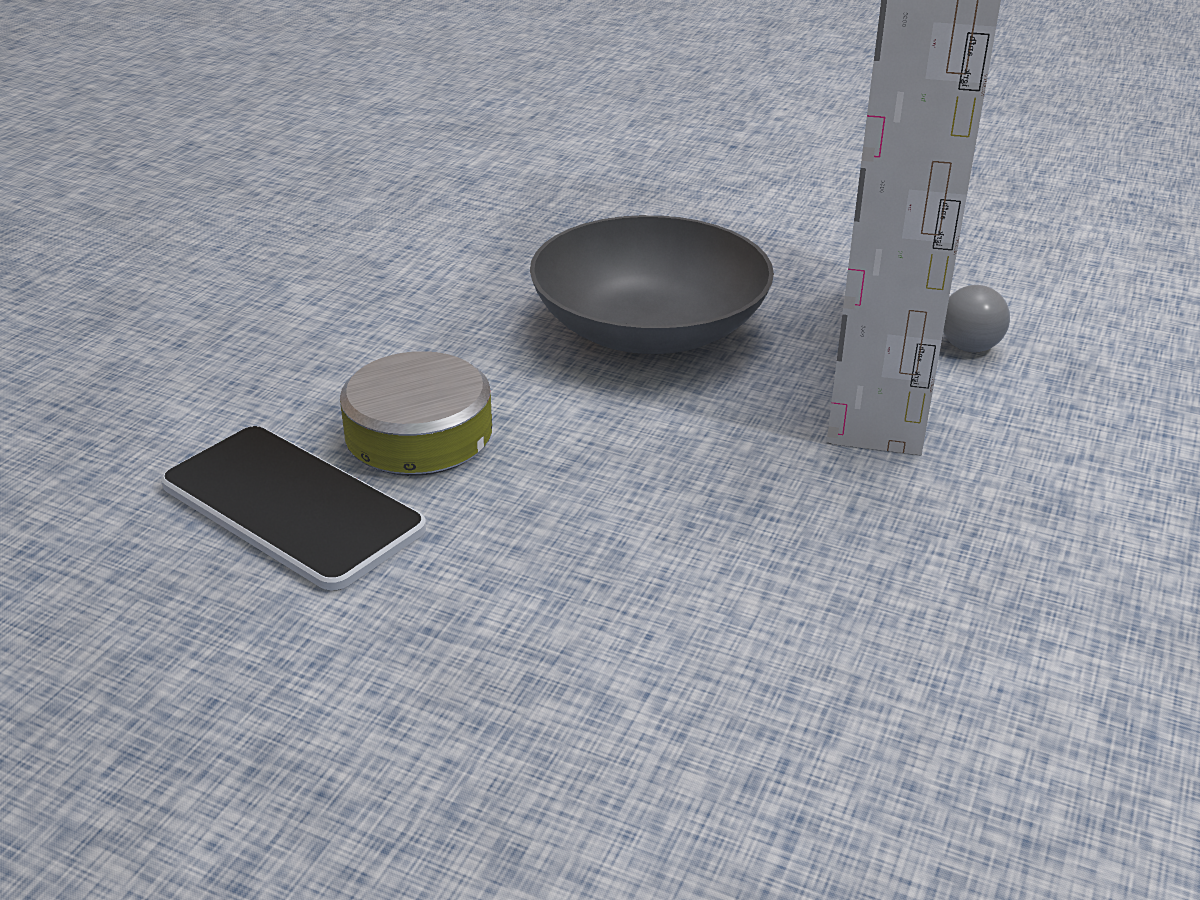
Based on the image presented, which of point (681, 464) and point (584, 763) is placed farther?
point (681, 464)

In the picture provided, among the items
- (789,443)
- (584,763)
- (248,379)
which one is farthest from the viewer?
(248,379)

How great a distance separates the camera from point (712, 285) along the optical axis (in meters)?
0.907

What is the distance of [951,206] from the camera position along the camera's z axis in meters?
0.676

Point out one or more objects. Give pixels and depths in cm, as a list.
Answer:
- can (416, 413): 73.4 cm
- ball (976, 318): 83.1 cm

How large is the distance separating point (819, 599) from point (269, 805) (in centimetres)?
27.9

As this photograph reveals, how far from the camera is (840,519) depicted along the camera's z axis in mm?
715

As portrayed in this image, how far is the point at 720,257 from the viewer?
2.988ft

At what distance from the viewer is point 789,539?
70.1cm

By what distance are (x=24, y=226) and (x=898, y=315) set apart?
0.666 m

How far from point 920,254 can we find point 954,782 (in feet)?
0.901

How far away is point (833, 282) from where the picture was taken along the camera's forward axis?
936 millimetres

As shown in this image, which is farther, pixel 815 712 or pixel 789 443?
pixel 789 443

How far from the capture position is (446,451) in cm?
73.8

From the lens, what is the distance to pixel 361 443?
2.430 feet

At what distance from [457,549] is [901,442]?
26.1cm

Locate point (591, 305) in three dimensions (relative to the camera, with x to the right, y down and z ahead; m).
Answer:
(-0.006, -0.097, 0.898)

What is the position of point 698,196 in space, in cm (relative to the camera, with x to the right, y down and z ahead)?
(7.8, -20.0, 105.3)
